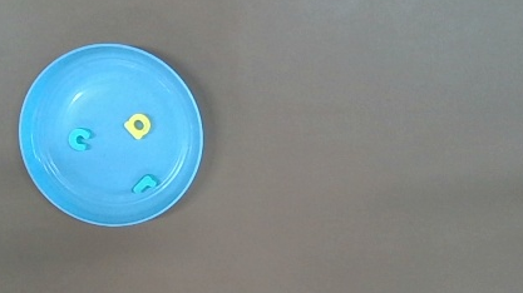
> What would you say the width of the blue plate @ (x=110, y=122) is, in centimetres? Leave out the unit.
19.6
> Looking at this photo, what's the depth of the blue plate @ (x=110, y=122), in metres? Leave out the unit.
0.534
